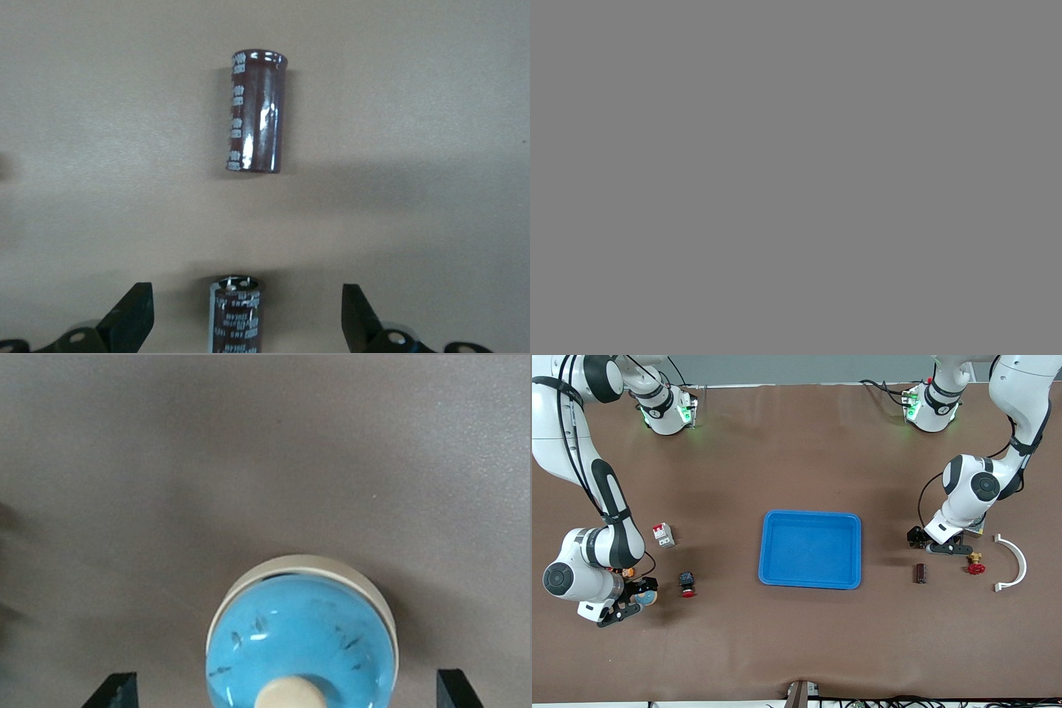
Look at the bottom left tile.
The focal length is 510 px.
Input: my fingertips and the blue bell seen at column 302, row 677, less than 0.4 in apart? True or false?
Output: False
